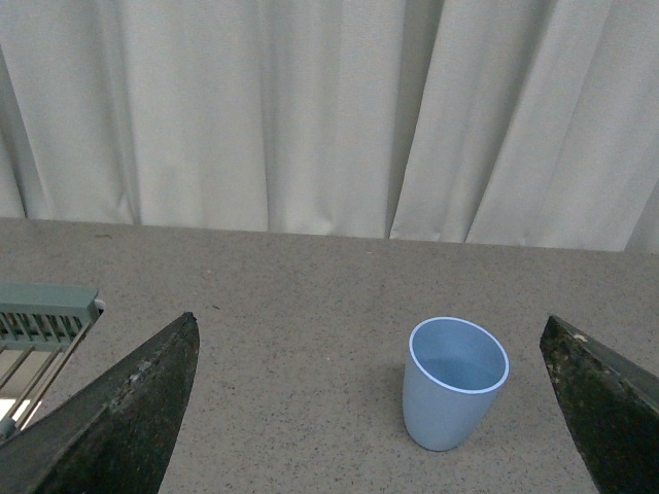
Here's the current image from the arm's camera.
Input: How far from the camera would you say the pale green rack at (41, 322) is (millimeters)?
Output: 479 mm.
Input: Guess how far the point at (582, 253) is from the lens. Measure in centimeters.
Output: Roughly 67 cm from the viewpoint.
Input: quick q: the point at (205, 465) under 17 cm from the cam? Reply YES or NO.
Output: NO
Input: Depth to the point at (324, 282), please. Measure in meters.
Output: Around 0.56 m.
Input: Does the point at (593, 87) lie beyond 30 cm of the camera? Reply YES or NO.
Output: YES
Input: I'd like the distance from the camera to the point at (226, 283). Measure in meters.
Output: Depth: 0.54 m.
